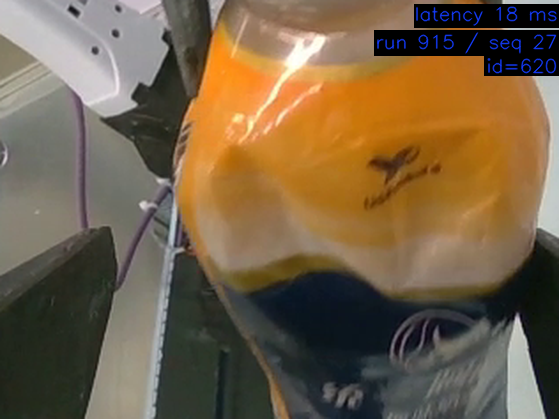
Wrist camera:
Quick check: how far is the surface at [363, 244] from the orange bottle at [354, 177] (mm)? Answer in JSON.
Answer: {"estimate_mm": 11}
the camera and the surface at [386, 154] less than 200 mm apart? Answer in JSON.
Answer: {"estimate": true}
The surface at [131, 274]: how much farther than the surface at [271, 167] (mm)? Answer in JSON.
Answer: {"estimate_mm": 526}
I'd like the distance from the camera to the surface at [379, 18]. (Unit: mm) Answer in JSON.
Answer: {"estimate_mm": 87}
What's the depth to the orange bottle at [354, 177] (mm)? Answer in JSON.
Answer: {"estimate_mm": 91}
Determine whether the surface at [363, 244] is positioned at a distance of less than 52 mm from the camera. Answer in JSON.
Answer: {"estimate": false}
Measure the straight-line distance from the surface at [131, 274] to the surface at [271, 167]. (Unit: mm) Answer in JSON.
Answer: {"estimate_mm": 545}
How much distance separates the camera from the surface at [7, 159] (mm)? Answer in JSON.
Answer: {"estimate_mm": 849}
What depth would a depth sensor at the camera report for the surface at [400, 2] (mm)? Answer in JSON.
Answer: {"estimate_mm": 87}
